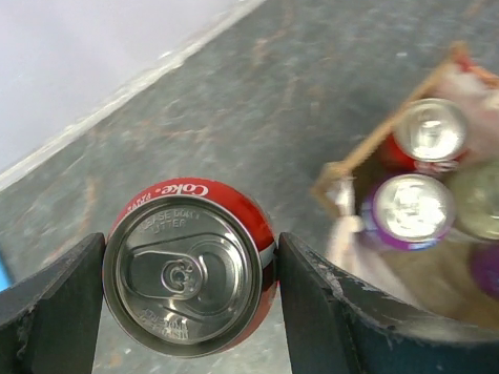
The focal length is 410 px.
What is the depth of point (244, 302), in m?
0.131
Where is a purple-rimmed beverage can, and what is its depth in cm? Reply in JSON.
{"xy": [408, 212], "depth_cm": 32.1}
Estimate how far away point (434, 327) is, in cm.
6.6
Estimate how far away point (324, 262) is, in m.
0.111
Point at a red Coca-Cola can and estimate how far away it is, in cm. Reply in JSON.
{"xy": [190, 279], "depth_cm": 13.4}
